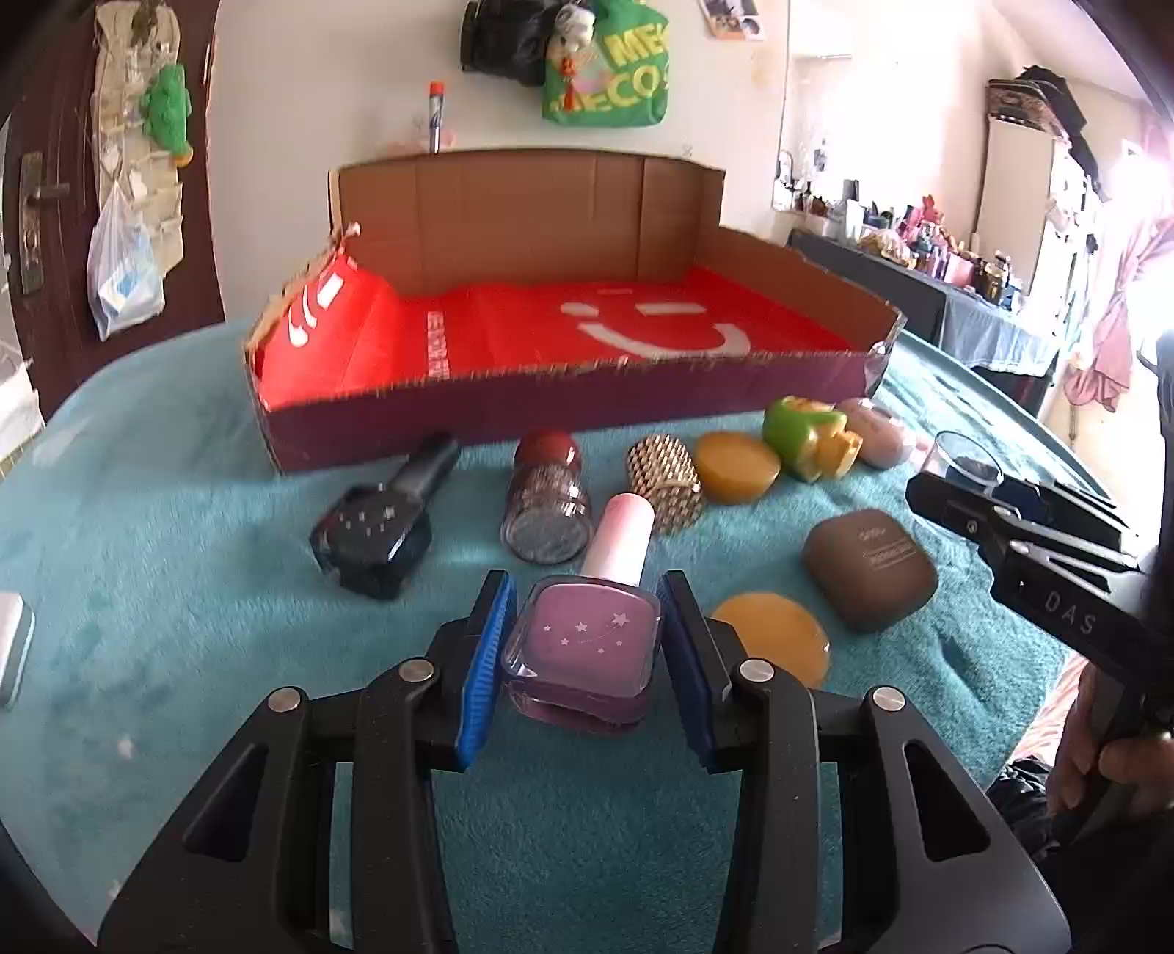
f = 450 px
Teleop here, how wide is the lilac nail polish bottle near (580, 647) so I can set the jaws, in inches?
Approximately 1.2 in.
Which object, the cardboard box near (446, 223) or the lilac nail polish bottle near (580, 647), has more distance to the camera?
It would be the cardboard box.
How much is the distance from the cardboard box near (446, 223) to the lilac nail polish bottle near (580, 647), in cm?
About 37.6 cm, straight-line.
